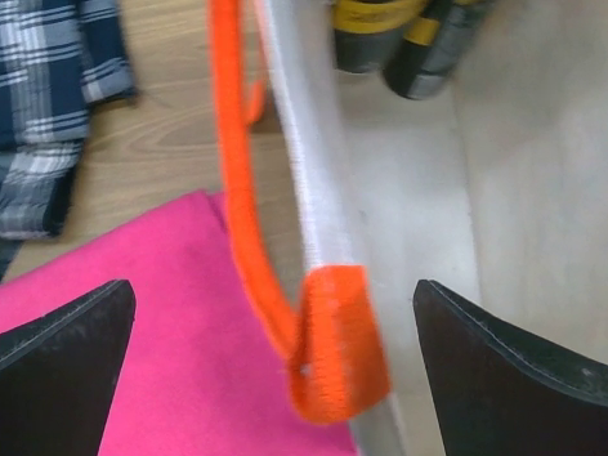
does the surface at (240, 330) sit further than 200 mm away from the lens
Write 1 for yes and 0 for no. 1
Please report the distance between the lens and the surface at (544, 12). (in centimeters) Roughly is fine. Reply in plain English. The z-distance from the camera to the surface at (544, 12) is 29 cm.
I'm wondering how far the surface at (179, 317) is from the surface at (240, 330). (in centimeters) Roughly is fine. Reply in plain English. Taking depth into account, the surface at (240, 330) and the surface at (179, 317) are 4 cm apart.
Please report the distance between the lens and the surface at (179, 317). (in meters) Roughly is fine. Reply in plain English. The depth of the surface at (179, 317) is 0.34 m.
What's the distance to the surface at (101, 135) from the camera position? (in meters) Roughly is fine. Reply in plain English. From where the picture was taken, the surface at (101, 135) is about 0.39 m away.
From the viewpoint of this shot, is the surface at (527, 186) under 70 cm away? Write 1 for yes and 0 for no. 1
